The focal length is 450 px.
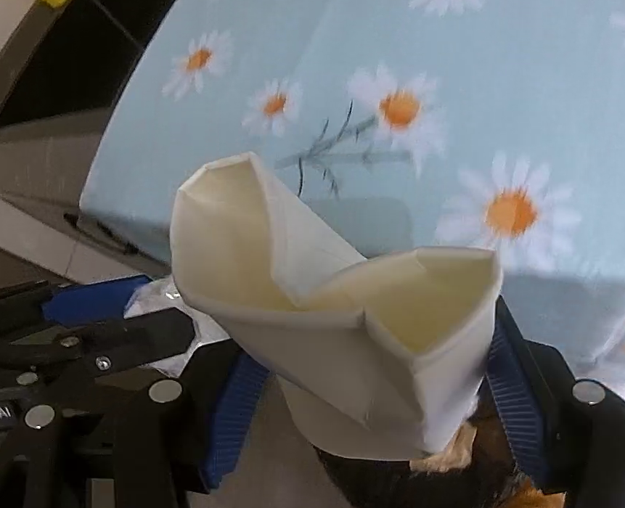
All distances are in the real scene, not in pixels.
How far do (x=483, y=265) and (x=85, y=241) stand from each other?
0.86 m

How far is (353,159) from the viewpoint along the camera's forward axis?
20.2 cm

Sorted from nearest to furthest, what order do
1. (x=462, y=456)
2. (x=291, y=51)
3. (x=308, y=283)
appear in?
(x=308, y=283) < (x=291, y=51) < (x=462, y=456)

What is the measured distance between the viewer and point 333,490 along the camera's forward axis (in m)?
0.97

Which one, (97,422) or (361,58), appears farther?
(361,58)

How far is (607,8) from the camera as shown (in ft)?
0.53

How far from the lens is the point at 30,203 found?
38.6cm

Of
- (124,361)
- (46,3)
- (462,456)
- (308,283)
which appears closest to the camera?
(308,283)

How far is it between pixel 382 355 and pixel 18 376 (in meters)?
0.11

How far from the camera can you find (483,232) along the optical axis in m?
0.16

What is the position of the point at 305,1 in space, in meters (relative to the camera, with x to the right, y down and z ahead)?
(-0.009, -0.168, 0.265)

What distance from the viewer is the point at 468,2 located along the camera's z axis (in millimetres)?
202

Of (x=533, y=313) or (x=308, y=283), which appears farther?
(x=533, y=313)

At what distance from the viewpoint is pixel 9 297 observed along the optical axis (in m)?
0.18

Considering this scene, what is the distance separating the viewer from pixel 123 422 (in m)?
0.07

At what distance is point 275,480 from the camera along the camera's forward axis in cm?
104.4

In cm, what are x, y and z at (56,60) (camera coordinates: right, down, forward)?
(-43.7, -29.8, 60.0)

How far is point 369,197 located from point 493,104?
69 millimetres

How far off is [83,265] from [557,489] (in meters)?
0.93

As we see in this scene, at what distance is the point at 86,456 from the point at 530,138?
18.4 cm

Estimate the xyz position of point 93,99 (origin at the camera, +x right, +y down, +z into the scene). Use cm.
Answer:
(-39.1, -25.3, 67.7)

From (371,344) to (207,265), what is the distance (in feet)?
0.15

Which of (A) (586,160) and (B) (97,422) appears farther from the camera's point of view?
(A) (586,160)
